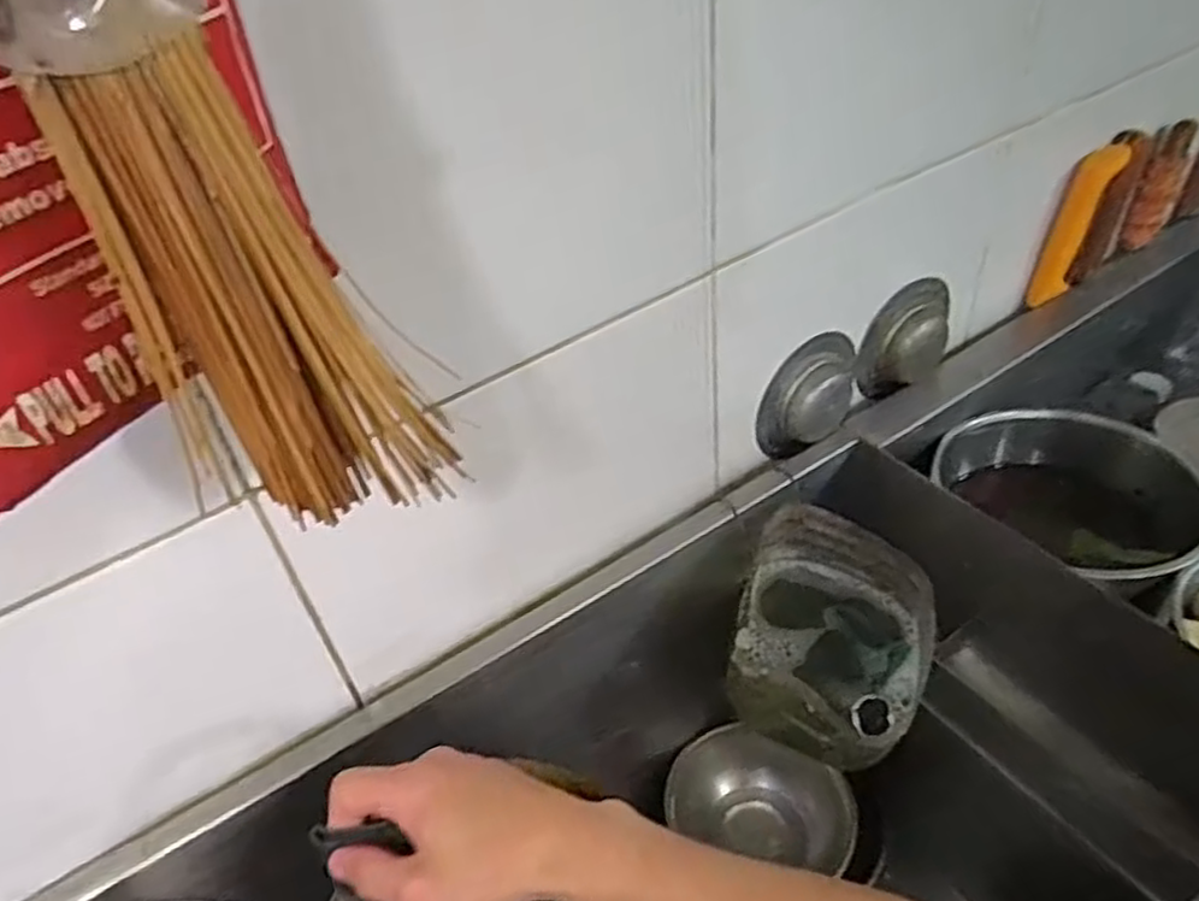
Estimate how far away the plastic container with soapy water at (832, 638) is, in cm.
59.4
